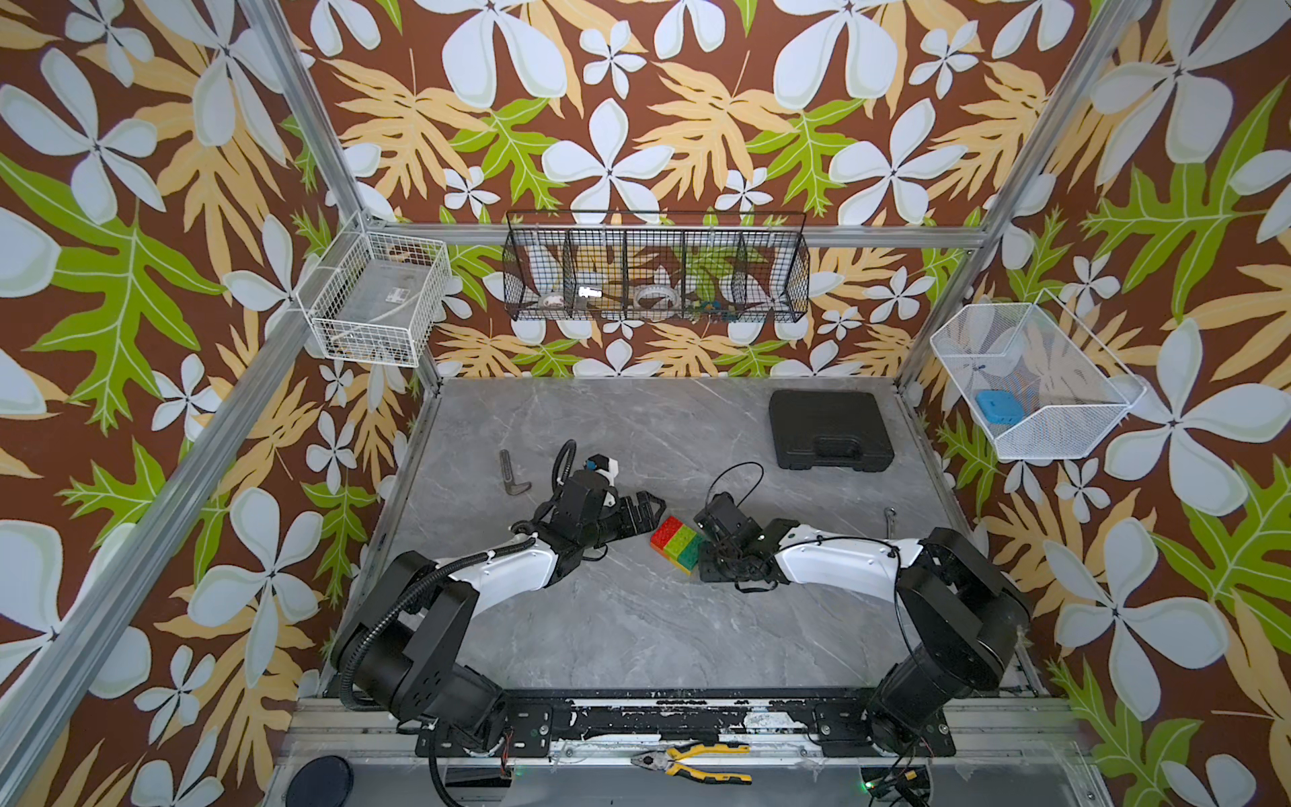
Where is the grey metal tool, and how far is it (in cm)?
(512, 488), 102.6 cm
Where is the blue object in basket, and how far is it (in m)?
(1000, 407), 0.818 m
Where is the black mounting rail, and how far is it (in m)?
(815, 721), 0.766 m
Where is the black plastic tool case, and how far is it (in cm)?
(854, 434), 104.8 cm
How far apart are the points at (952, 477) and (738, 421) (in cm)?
48.3
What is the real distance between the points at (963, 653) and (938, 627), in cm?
3.1
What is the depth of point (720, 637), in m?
0.852
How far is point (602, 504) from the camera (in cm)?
74.3
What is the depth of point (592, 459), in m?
0.840
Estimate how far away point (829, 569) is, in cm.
57.8
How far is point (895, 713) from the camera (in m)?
0.633
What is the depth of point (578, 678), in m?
0.807
